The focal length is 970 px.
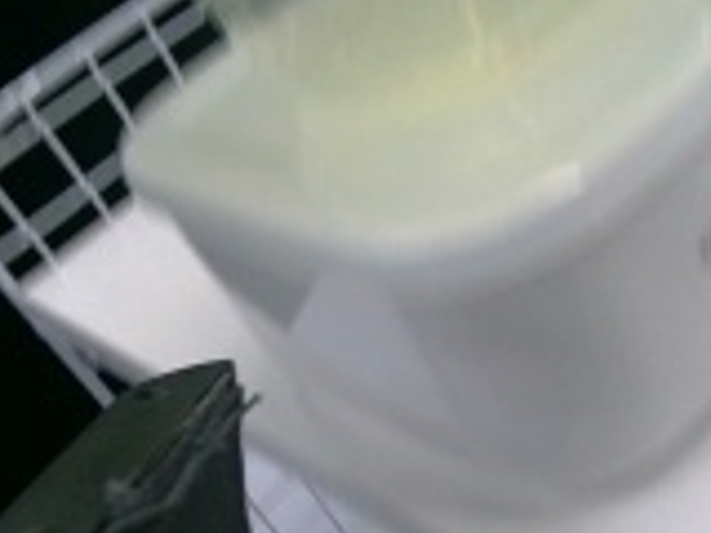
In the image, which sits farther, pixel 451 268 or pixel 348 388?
pixel 348 388

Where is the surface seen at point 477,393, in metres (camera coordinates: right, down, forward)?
(0.021, 0.021, 0.160)

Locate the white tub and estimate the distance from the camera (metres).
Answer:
(544, 255), 0.128 metres

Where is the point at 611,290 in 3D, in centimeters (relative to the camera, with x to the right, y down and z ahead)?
(3.8, 0.4, 13.9)

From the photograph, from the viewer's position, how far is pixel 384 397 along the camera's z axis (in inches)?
7.54

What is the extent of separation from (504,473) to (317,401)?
5.9 cm

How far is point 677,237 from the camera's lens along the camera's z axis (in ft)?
0.468

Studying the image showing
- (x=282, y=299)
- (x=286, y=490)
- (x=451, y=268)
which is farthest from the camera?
(x=286, y=490)

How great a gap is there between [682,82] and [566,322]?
0.124 feet

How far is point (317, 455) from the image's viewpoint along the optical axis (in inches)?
8.12

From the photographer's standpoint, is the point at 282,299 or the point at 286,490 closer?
the point at 282,299

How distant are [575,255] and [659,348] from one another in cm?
3.0

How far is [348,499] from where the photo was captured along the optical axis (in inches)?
7.90

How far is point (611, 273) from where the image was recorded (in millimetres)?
138

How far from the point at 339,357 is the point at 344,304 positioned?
0.030 metres

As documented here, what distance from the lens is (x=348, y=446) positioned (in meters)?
0.203

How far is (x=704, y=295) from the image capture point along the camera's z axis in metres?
0.151

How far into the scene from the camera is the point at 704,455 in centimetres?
15.7
